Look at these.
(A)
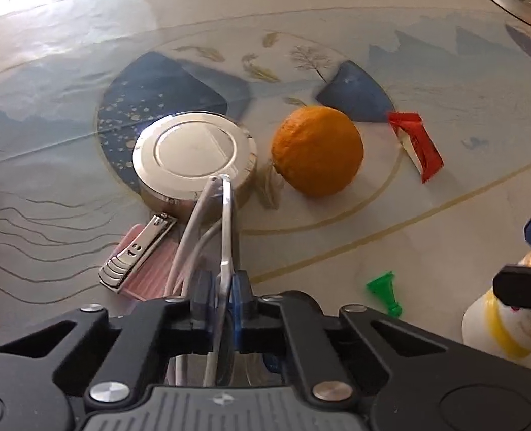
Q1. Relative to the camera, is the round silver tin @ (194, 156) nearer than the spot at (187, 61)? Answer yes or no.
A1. Yes

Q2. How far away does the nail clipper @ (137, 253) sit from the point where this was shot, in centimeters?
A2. ~19.2 cm

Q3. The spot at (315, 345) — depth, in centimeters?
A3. ~8.0 cm

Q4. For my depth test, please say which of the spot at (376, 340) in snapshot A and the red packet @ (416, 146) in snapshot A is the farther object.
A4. The red packet @ (416, 146) in snapshot A

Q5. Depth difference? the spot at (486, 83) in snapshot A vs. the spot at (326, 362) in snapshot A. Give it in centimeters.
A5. ~28.7 cm

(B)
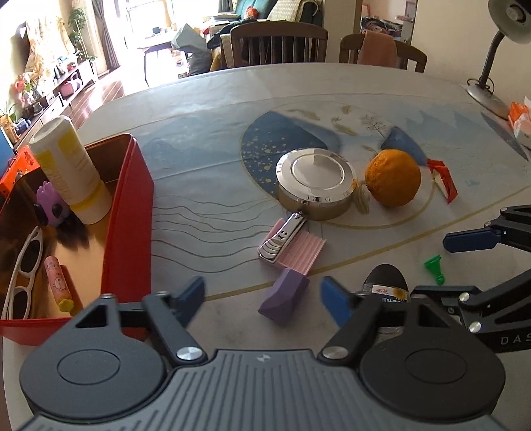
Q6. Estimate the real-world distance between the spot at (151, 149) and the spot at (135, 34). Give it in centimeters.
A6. ~463.4 cm

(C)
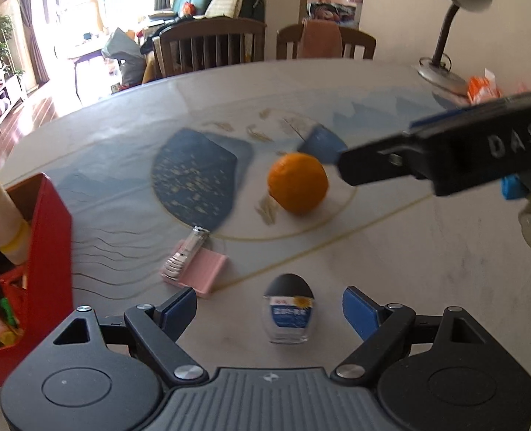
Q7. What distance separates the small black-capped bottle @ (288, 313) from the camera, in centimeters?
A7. ~18.1 cm

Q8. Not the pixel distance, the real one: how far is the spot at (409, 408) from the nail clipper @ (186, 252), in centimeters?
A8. ~20.1 cm

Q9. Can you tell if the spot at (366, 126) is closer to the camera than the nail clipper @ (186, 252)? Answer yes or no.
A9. No

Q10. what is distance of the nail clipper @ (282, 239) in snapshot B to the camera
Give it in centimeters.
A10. ~19.2 cm

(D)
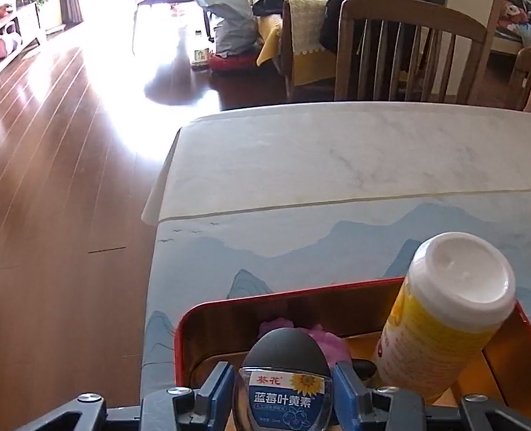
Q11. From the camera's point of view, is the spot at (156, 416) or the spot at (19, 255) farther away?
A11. The spot at (19, 255)

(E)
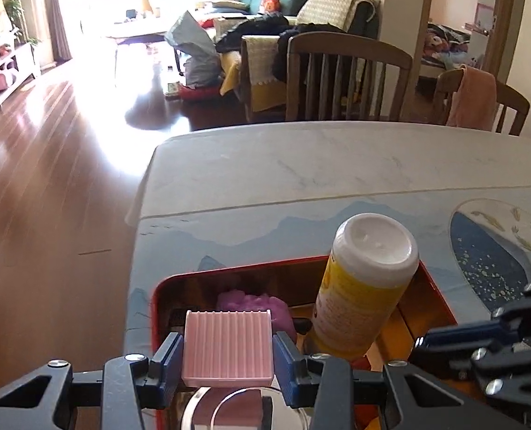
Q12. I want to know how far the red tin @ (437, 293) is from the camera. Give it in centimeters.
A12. ~21.0 cm

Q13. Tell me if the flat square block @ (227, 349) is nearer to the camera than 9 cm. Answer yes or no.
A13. No

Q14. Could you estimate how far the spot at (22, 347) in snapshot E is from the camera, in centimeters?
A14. ~91.9 cm

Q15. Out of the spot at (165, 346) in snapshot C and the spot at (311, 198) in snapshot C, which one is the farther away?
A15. The spot at (311, 198) in snapshot C

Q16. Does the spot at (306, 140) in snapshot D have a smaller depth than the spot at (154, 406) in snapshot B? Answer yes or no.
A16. No

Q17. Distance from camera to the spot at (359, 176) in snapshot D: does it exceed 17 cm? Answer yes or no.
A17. Yes

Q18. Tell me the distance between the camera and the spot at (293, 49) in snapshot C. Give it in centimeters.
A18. ~95.1 cm

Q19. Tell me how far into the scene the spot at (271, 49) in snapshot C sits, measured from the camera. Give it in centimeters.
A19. ~180.0 cm

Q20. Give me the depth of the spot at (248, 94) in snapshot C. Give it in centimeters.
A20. ~43.9 cm

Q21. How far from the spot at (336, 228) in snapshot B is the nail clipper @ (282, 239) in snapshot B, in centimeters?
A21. ~5.3 cm

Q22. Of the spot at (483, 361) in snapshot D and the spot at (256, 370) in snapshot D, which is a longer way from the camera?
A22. The spot at (483, 361) in snapshot D

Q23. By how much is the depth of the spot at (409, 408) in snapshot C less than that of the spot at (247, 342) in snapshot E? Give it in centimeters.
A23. 11.0 cm

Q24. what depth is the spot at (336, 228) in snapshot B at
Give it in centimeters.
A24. ~21.1 cm

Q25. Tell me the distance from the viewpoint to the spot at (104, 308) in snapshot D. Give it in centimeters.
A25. ~114.7 cm

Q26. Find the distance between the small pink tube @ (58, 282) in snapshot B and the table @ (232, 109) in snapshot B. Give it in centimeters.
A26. ~31.9 cm

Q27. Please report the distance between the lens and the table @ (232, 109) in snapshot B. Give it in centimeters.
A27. ~34.6 cm

